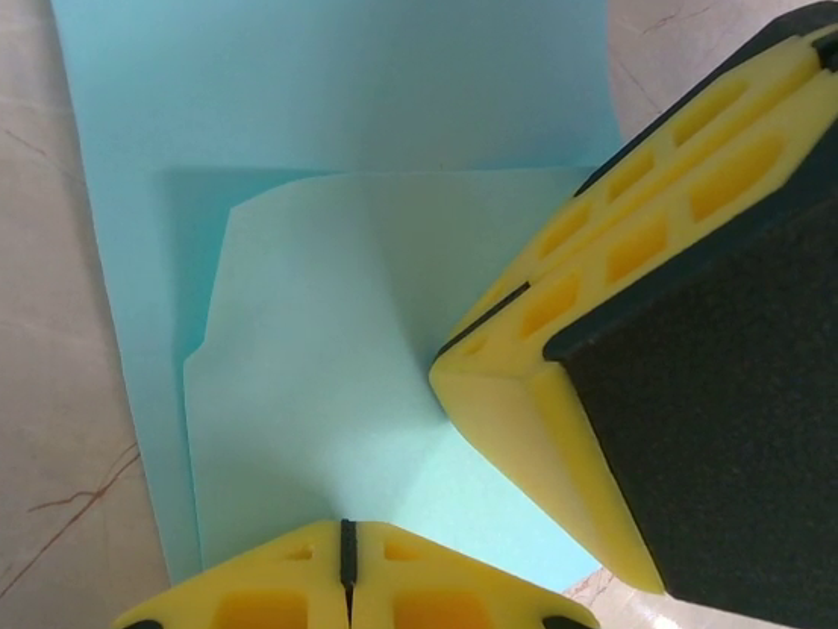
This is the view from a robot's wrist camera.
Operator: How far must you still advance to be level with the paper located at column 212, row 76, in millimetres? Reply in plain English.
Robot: Along the tool axis, the paper located at column 212, row 76 sits beyond the tool tip by 15 millimetres.
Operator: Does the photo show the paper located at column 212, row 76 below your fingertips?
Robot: No.
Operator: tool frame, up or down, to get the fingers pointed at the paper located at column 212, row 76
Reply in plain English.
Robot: In the gripper's own frame, pointing straight at the paper located at column 212, row 76 requires the gripper to move up.
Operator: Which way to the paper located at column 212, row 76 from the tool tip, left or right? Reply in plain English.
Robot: Relative to the end effector, the paper located at column 212, row 76 falls on the left.
